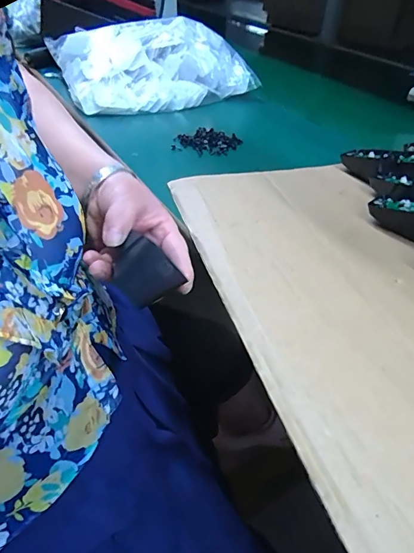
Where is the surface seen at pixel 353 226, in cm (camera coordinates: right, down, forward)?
(16.3, -5.5, 45.0)

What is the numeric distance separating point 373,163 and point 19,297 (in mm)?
455

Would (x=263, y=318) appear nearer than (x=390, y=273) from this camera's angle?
Yes

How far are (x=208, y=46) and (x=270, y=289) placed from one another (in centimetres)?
58.1

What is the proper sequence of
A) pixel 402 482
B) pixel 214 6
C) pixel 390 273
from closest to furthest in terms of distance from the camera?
pixel 402 482, pixel 390 273, pixel 214 6

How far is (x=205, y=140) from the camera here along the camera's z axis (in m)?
0.61

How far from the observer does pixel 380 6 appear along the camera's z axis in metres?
1.10

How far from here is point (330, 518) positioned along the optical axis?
0.748 feet

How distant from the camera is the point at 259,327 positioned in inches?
13.21

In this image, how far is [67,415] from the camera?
0.32 metres

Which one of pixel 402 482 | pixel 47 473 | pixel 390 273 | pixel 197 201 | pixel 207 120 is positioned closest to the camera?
pixel 402 482

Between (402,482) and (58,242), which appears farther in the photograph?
(58,242)

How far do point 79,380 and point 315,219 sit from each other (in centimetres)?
30.1

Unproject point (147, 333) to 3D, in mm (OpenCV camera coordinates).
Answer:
(-78, 75, 536)

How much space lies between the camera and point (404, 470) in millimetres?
247

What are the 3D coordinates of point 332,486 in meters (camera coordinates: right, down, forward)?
(0.074, 0.124, 0.240)

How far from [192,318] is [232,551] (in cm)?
36.5

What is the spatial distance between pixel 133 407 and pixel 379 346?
265 millimetres

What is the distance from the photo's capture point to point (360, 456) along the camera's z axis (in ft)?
0.83

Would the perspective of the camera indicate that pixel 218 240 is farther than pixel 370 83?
No

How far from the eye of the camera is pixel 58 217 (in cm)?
28.3

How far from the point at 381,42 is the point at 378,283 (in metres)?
1.02

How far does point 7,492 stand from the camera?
29.8 centimetres
